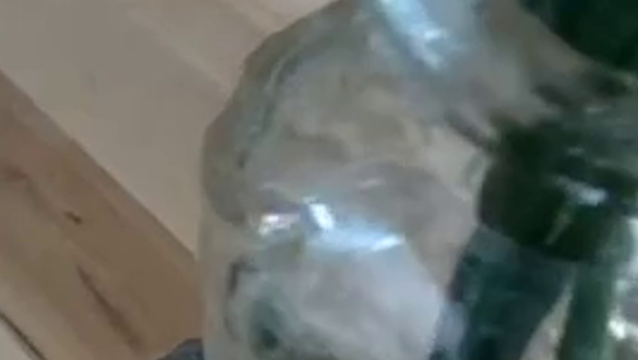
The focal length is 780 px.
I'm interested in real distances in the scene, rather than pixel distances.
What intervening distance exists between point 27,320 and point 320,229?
0.126 metres

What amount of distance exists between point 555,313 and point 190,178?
0.156 m

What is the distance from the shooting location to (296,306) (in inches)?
2.61

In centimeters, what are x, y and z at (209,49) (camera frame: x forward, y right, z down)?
(24.2, -3.3, -3.9)

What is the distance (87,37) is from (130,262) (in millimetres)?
83

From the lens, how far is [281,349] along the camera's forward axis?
6.7 cm

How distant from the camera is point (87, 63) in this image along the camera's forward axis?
0.229 m

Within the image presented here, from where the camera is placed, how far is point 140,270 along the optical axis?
0.185 metres

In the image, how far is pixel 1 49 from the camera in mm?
227

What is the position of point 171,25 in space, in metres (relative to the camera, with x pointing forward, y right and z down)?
(0.246, -0.045, -0.047)

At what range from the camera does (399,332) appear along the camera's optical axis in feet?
0.206

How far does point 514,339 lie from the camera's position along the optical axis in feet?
0.197

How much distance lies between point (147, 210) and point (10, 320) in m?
0.042

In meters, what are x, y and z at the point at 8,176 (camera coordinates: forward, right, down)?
(0.197, -0.077, -0.001)

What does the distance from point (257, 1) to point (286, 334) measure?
8.22 inches

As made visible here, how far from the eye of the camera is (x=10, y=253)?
7.19 inches

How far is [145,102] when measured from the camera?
0.222 m
